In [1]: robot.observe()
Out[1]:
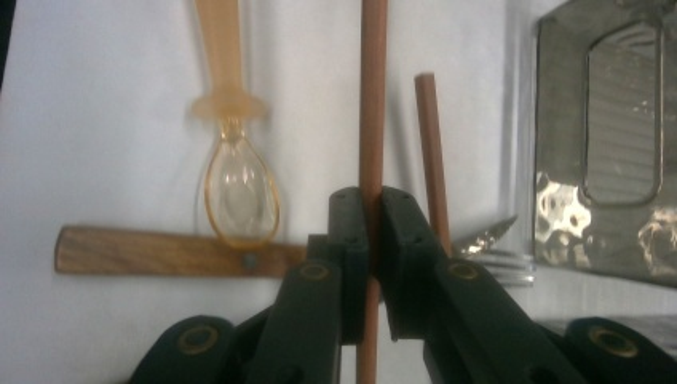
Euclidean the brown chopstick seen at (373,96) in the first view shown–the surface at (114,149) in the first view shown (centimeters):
10.0
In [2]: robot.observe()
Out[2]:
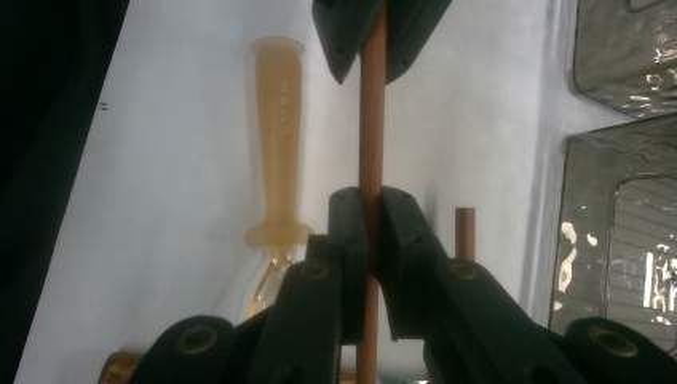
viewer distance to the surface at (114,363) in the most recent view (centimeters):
11.3
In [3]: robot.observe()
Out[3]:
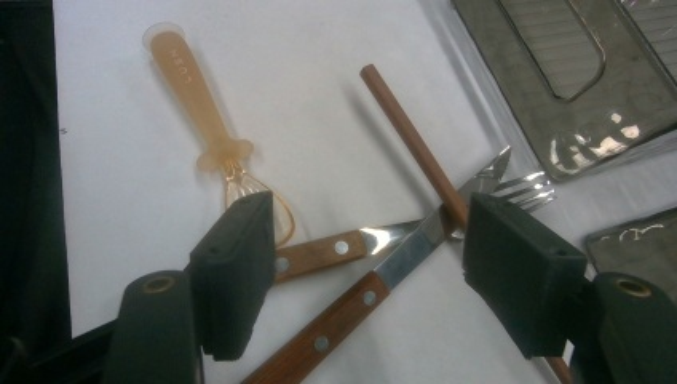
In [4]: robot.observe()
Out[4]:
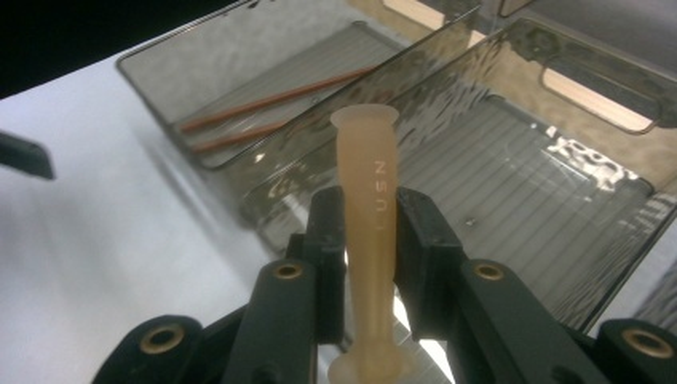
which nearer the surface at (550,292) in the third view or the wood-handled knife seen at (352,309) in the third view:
surface at (550,292) in the third view
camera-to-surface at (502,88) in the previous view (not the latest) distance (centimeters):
21.3
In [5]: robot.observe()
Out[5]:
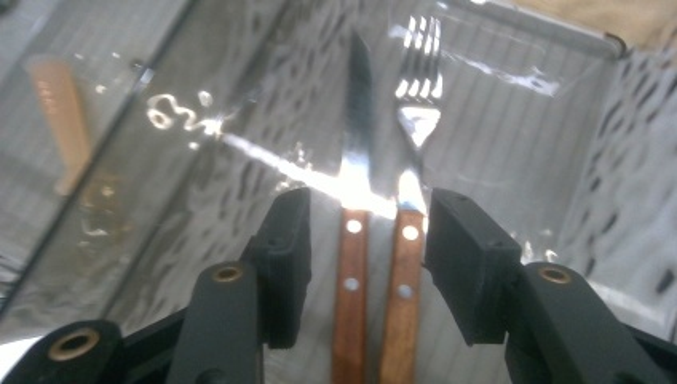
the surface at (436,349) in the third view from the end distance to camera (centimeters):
15.7
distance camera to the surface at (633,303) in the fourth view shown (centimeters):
21.1
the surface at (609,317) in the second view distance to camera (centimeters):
17.5
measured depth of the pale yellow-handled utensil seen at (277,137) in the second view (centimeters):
13.1
